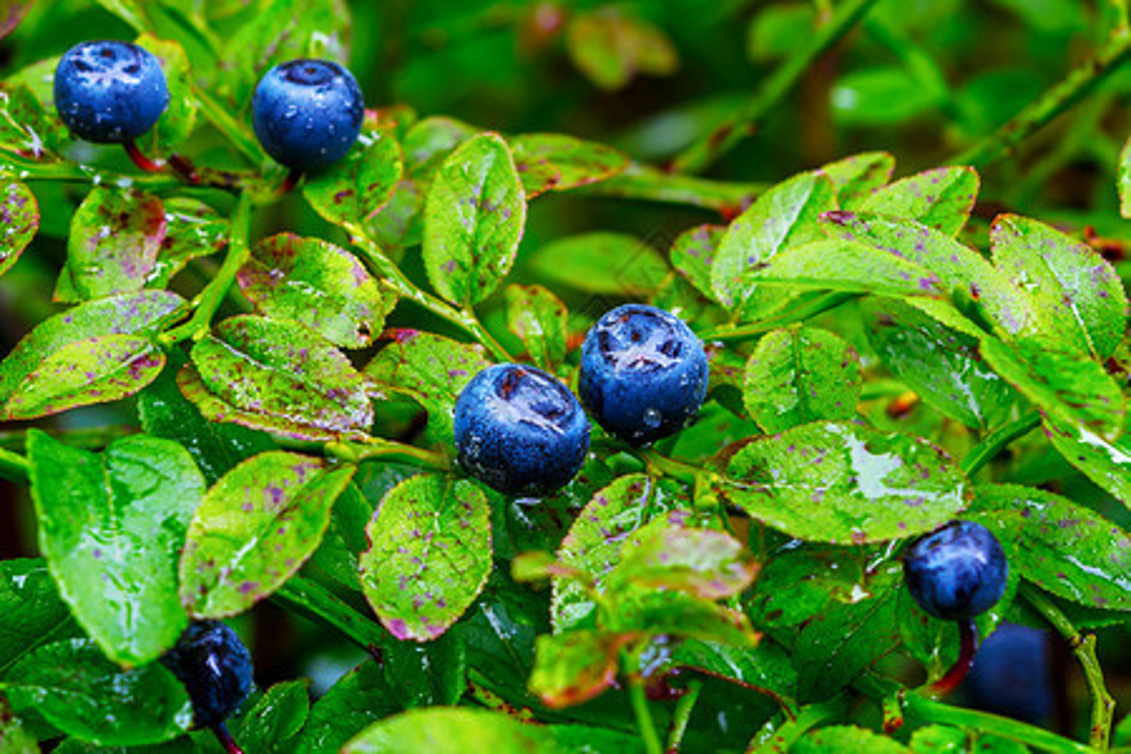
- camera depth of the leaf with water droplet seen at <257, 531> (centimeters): 10.7
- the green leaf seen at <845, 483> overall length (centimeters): 1.4
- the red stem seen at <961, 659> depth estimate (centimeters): 11.2
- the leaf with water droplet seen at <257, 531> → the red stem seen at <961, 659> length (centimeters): 4.2
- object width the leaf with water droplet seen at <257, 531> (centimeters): 0.7
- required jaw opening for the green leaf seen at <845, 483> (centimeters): 0.7
